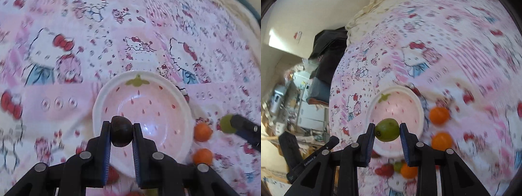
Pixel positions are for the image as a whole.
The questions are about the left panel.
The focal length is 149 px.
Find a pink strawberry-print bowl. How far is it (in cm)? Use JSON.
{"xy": [170, 103], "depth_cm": 29.9}
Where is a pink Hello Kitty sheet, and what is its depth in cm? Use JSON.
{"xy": [52, 69], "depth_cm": 23.0}
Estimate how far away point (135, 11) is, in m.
0.39
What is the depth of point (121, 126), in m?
0.11
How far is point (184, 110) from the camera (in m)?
0.29
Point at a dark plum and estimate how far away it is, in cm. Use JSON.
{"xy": [121, 134], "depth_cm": 11.1}
